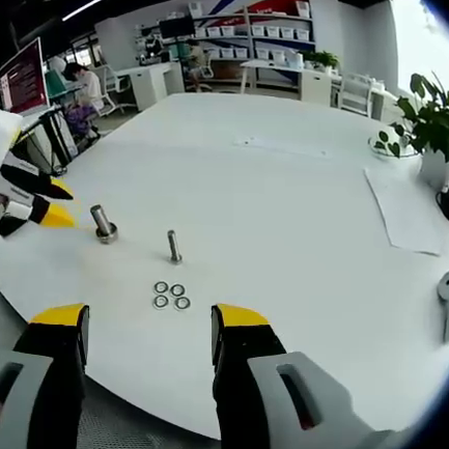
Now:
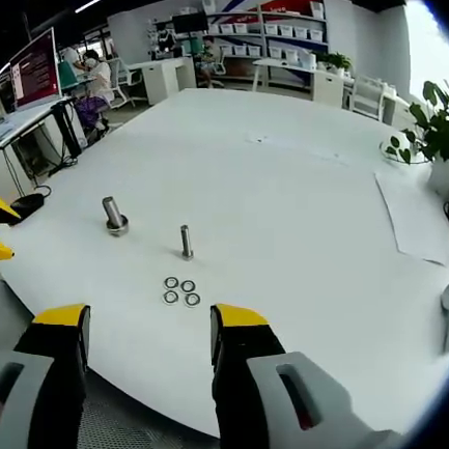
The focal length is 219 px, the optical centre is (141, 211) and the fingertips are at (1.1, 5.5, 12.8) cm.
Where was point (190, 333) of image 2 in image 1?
[183, 337]
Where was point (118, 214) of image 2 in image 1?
[107, 221]
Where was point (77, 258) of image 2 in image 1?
[68, 267]
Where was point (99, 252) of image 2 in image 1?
[88, 260]
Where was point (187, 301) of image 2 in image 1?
[177, 305]
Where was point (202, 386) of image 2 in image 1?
[201, 388]
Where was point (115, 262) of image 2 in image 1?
[106, 269]
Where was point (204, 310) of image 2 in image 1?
[195, 313]
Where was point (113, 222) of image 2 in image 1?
[102, 230]
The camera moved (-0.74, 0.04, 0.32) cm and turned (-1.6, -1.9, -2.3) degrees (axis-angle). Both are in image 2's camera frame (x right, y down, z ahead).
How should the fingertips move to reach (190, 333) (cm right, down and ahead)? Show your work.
Match in image 1: (183, 337)
Lens distortion: too large to triangulate
Depth by eye ≈ 21.6 cm
Right of the camera ≈ 5.5 cm
Down from the camera ≈ 13.9 cm
Offset = (right, down, depth) - fingertips = (5.5, 13.9, 21.6) - (1.1, 5.5, 12.8) = (4.4, 8.4, 8.8) cm
Between the fingers? no
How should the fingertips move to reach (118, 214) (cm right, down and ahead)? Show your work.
Match in image 1: (107, 221)
Lens distortion: small
Without the rotation = (107, 221) rotated by (1.6, 1.9, 2.3) degrees = (114, 214)
Parallax in x = 114 - 118 = -4 px, too small to triangulate
Depth by eye ≈ 34.0 cm
Right of the camera = (x - centre x) · depth / focal length = (118 - 141) · 34.0 / 219 = -3.6 cm
Down from the camera = (y - centre y) · depth / focal length = (214 - 211) · 34.0 / 219 = 0.5 cm
Offset = (right, down, depth) - fingertips = (-3.6, 0.5, 34.0) - (1.1, 5.5, 12.8) = (-4.7, -5.0, 21.2) cm
Between the fingers? no
